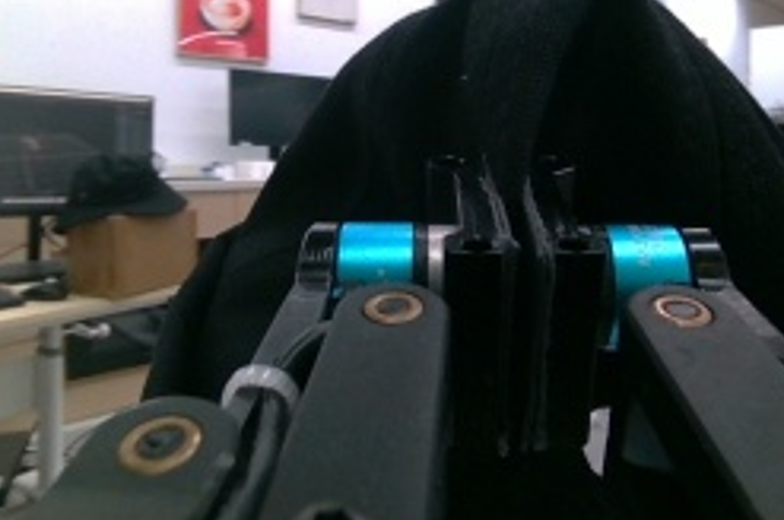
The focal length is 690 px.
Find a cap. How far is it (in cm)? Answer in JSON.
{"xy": [119, 185], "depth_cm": 155.9}
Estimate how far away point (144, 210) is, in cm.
156.2
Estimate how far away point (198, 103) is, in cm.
324.5
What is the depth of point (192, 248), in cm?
169.6
